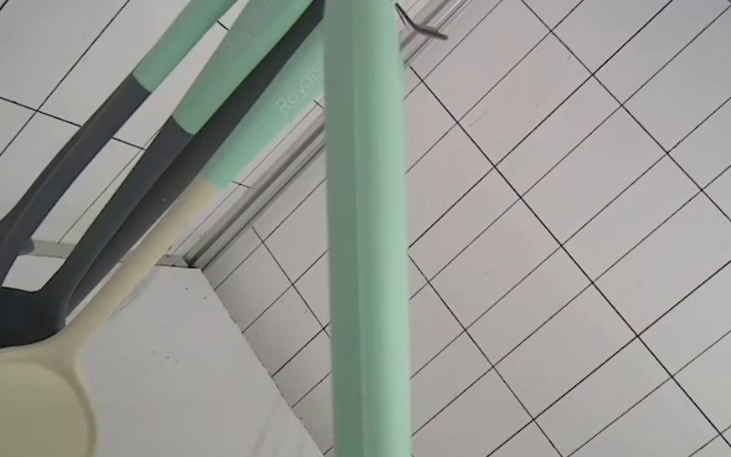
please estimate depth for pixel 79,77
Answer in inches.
Approximately 20.7 in.

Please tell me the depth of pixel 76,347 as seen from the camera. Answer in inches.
Pixel 76,347 sits about 10.8 in away.

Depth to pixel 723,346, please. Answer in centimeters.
Its depth is about 65.4 cm.

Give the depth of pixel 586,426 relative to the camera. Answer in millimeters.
Somewhere near 690 mm.

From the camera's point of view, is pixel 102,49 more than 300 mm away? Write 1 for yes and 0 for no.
1

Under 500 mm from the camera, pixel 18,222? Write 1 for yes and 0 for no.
1

